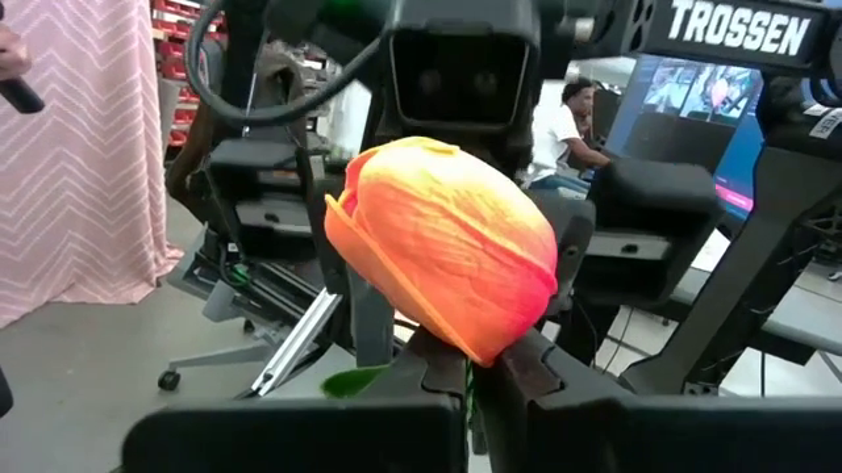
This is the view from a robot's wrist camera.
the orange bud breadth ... 1.3 inches.
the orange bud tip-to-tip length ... 1.9 inches.
